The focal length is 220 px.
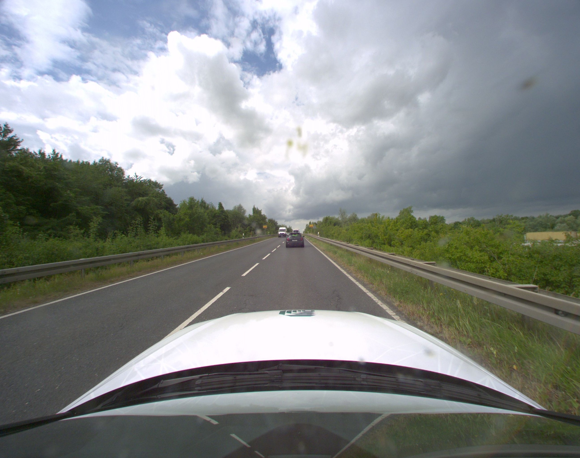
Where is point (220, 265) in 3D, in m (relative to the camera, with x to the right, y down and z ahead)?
(-3.36, 1.70, 9.95)

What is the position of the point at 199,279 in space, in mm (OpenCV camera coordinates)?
(-3084, 1656, 7053)

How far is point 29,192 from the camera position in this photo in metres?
17.6

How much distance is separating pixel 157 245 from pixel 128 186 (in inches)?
1169

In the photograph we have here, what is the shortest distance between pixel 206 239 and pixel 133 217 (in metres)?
19.1

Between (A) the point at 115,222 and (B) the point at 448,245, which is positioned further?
(A) the point at 115,222

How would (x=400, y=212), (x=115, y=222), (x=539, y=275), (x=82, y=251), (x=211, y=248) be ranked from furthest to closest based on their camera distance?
(x=400, y=212)
(x=115, y=222)
(x=211, y=248)
(x=82, y=251)
(x=539, y=275)

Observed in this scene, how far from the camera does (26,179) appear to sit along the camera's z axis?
57.9 feet

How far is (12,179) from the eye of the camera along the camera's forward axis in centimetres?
1706

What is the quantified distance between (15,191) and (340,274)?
2610 centimetres

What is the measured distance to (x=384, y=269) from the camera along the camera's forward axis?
6774 millimetres

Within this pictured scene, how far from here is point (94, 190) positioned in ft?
81.3

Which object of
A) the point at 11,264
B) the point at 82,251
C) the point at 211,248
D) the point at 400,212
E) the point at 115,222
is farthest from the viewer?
the point at 400,212

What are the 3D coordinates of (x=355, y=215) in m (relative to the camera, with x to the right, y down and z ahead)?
(14.19, -2.94, 50.59)

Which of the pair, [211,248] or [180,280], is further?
[211,248]

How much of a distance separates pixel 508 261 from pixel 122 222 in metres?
37.6

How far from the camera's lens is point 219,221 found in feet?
100

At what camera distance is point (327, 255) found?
1296 cm

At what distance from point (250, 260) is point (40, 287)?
24.0 ft

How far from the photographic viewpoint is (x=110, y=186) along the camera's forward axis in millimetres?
28436

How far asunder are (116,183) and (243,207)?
43.8 metres

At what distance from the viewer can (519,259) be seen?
548 cm
